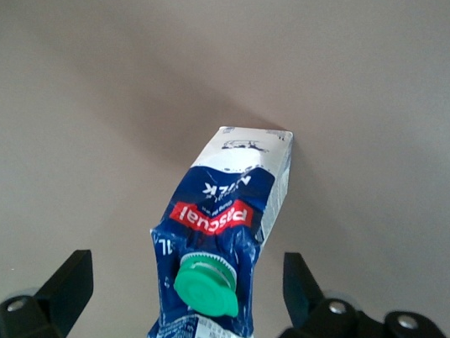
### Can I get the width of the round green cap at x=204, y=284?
Close to 0.031 m.

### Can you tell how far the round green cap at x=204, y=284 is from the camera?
The camera is 0.156 m from the round green cap at x=204, y=284.

